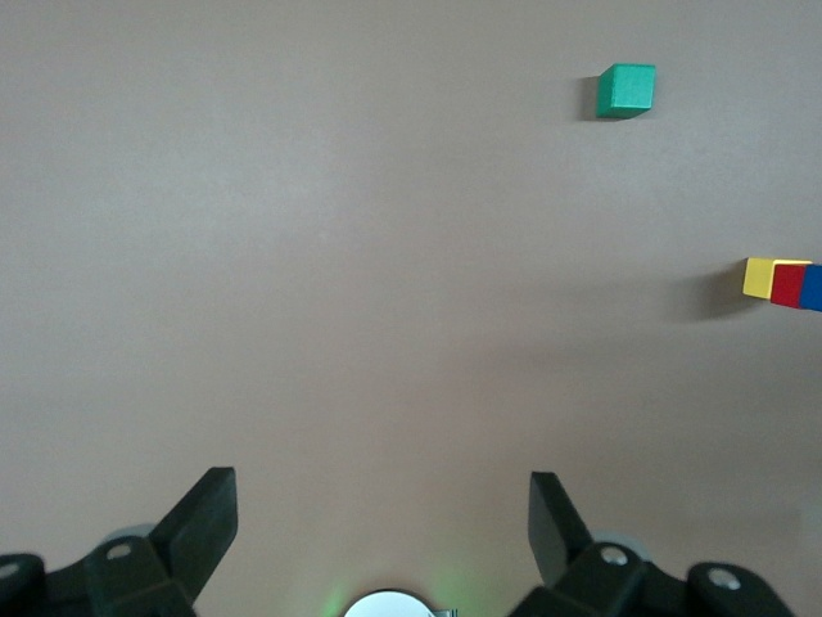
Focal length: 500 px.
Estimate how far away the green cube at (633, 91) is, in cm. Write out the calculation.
Physical span ≈ 6.1 cm
Opposite edges: (599, 91), (653, 91)
Apparent span = 653 - 599 = 54 px
Depth = focal length · physical span / apparent span = 500 · 6.1 / 54 = 56.5 cm
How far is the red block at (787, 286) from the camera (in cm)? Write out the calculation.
Physical span ≈ 4.8 cm
Opposite edges: (785, 305), (790, 265)
Apparent span = √((790 - 785)² + (305 - 265)²) = 40 px
Depth = focal length · physical span / apparent span = 500 · 4.8 / 40 = 60.0 cm
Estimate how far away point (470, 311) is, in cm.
66.6
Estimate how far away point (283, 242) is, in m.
0.648
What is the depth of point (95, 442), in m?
0.690
